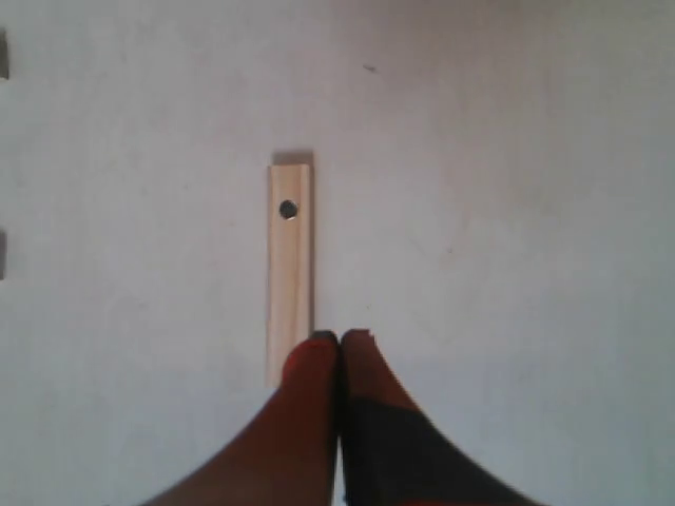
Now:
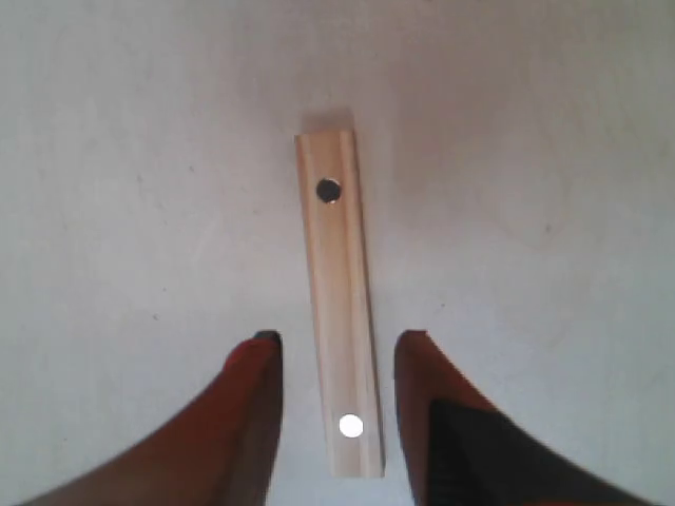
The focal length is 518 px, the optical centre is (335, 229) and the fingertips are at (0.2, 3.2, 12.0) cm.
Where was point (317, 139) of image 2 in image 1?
[284, 170]
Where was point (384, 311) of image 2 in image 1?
[323, 310]
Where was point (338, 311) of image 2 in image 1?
[287, 305]
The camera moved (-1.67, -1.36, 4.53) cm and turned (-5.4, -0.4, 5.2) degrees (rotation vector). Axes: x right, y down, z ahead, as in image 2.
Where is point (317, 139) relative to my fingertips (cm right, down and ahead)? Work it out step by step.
In image 1: (284, 170)
Lens distortion: small
Corrected for the turn = (284, 170) rotated by (5.4, 0.4, -5.2) degrees = (279, 125)
Parallax in x = 279 − 317 = -38 px
Pixels from centre = 279 − 335 = -56 px
Depth = (focal length × move right − pixels from centre × move ahead) / parallax = (518 × (-1.67) − (-56) × 4.53) / (-38) = (-865.06 − (-253.68)) / (-38) = -611.38 / (-38) = 16.1 cm
Right of the camera = (x − centre x) × depth / focal length = (317 − 335) × 16.1 / 518 = -0.6 cm
Down from the camera = (y − centre y) × depth / focal length = (139 − 229) × 16.1 / 518 = -2.8 cm
From the fingertips = (right, down, depth) − fingertips = (-0.6, -2.8, 16.1) − (0.2, 3.2, 12.0) = (-0.8, -6.0, 4.1) cm
Is that point where the fingertips would close? no
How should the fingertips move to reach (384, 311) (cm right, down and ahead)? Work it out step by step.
In image 1: (323, 310)
Lens distortion: small
Corrected for the turn = (323, 310) rotated by (5.4, 0.4, -5.2) degrees = (332, 261)
Parallax in x = 332 − 384 = -52 px
Pixels from centre = 332 − 335 = -3 px
Depth = (focal length × move right − pixels from centre × move ahead) / parallax = (518 × (-1.67) − (-3) × 4.53) / (-52) = (-865.06 − (-13.59)) / (-52) = -851.47 / (-52) = 16.4 cm
Right of the camera = (x − centre x) × depth / focal length = (384 − 335) × 16.4 / 518 = 1.6 cm
Down from the camera = (y − centre y) × depth / focal length = (311 − 229) × 16.4 / 518 = 2.6 cm
From the fingertips = (right, down, depth) − fingertips = (1.6, 2.6, 16.4) − (0.2, 3.2, 12.0) = (1.4, -0.6, 4.4) cm
Is that point where the fingertips would close? no
